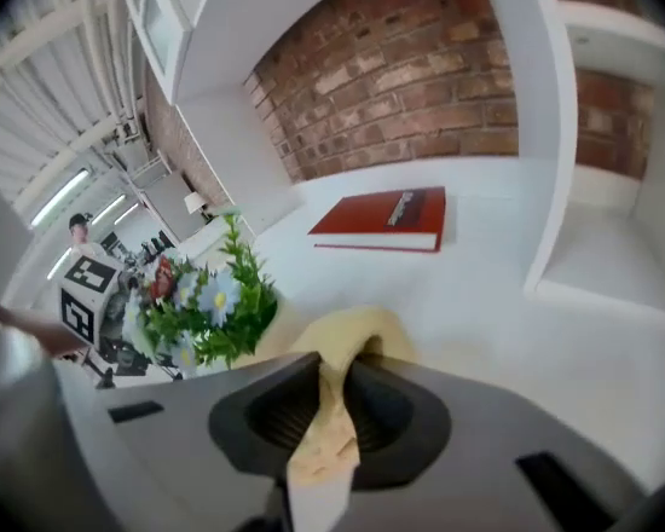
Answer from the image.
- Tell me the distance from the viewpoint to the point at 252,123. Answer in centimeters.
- About 50.9 centimeters
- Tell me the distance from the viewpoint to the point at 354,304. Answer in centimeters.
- About 25.1 centimeters
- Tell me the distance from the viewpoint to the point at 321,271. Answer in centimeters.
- About 33.3 centimeters
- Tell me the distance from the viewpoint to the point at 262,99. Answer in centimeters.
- About 52.8 centimeters
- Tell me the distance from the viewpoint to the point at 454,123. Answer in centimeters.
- About 30.0 centimeters
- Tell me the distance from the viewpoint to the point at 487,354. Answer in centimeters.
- About 13.8 centimeters
